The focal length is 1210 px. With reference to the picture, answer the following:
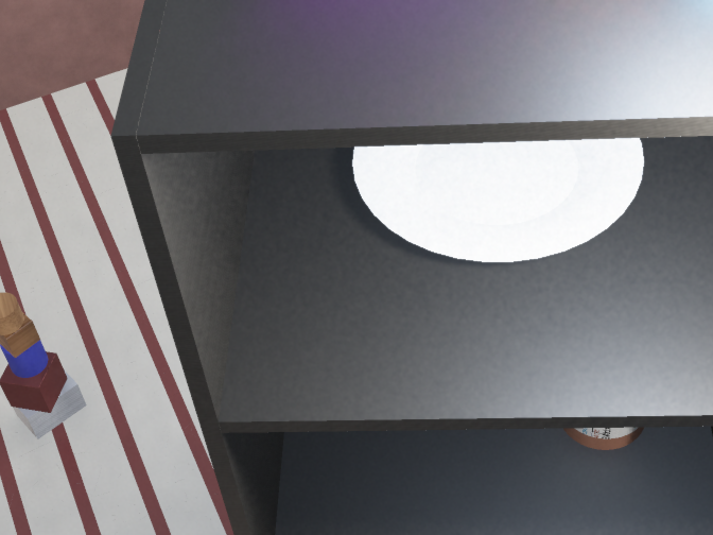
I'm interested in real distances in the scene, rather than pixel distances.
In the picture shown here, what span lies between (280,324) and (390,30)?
0.229m

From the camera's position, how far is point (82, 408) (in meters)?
1.238

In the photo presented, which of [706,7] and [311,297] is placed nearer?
[706,7]

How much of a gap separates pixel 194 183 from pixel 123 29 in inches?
58.47

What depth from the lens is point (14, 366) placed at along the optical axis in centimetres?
115.7

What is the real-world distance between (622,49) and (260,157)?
34.2cm

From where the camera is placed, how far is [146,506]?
3.790 ft

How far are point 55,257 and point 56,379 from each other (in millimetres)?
230

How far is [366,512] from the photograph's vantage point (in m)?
0.876

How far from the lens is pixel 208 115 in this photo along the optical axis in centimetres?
52.0

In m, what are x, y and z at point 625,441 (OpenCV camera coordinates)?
(0.198, 0.128, 0.890)

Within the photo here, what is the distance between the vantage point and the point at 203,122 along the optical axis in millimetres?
517

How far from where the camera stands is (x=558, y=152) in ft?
2.597

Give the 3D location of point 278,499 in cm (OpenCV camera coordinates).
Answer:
(-5.7, 17.0, 88.8)

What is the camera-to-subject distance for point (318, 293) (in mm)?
733

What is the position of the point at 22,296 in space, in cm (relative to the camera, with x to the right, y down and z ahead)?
(-37.1, 3.2, 134.6)

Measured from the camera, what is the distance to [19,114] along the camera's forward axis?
5.104ft

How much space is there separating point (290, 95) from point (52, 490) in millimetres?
762

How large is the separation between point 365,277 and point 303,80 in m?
0.228
